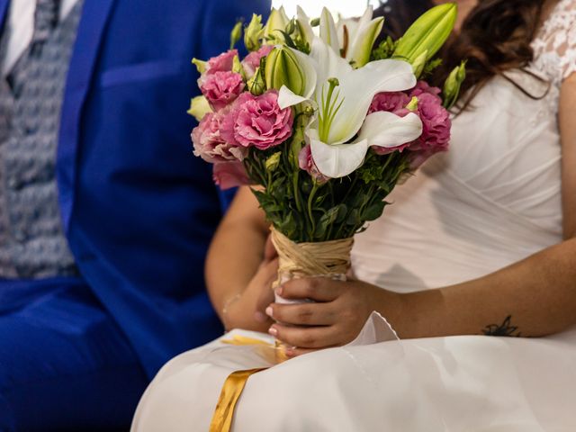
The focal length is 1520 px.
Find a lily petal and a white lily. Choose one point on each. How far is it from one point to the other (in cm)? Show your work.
Lily petal: pixel (365, 93), depth ≈ 154.8 cm
White lily: pixel (352, 108), depth ≈ 154.1 cm
Gap across the image ≈ 2.1 cm
Depth gap = 154.8 − 154.1 = 0.7 cm
Straight-line distance = √(gap across the image² + depth gap²) = √(2.1² + 0.7²) = 2.2 cm
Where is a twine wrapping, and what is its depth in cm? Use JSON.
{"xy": [311, 256], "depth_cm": 162.1}
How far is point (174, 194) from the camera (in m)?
2.15
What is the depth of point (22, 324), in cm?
204.8
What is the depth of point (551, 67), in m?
1.84
